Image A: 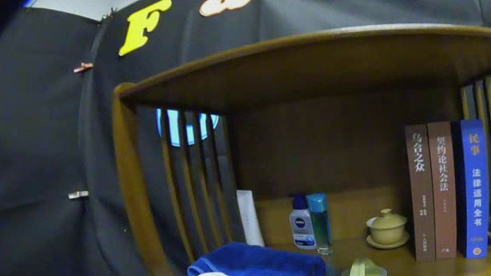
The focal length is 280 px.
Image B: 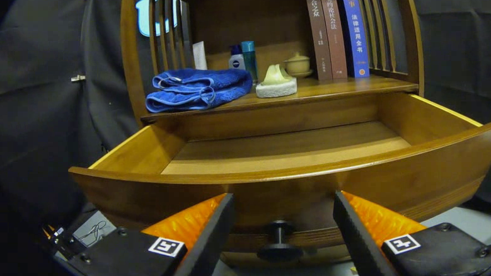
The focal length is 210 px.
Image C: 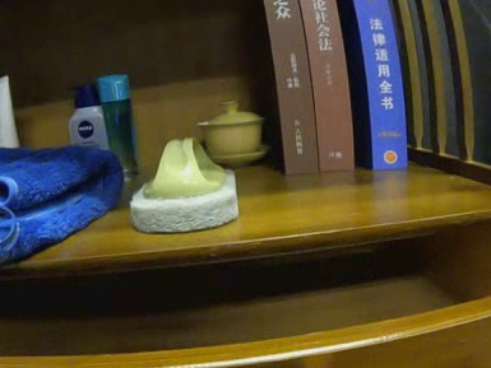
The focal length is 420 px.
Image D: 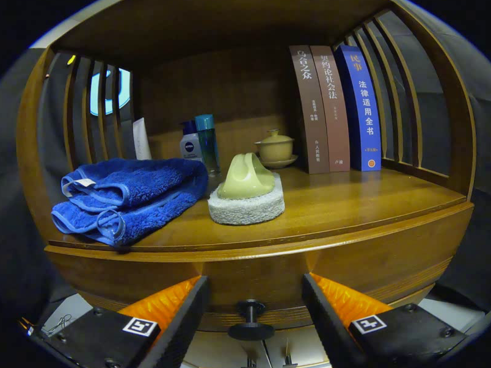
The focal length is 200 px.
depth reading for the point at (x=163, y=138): 46.9 cm.
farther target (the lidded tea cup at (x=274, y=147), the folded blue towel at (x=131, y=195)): The lidded tea cup.
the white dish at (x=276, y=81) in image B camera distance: 33.7 cm.
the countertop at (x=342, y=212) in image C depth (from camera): 27.9 cm.
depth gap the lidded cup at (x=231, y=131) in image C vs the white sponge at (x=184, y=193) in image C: 20.8 cm.
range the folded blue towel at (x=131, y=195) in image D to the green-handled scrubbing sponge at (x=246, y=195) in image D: 10.9 cm.
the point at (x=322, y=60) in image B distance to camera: 43.5 cm.
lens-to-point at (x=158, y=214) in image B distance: 18.1 cm.
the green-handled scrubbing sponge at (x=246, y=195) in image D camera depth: 17.1 cm.
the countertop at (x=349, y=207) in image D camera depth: 16.9 cm.
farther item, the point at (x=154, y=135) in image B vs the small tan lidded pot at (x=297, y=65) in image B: The small tan lidded pot at (x=297, y=65) in image B.
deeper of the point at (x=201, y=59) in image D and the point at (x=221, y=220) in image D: The point at (x=201, y=59) in image D.
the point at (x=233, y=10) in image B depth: 55.6 cm.
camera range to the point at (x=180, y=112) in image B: 35.2 cm.
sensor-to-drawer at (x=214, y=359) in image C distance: 12.9 cm.
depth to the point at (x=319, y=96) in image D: 27.6 cm.
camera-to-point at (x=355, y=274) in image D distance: 12.3 cm.
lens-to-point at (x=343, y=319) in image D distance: 6.6 cm.
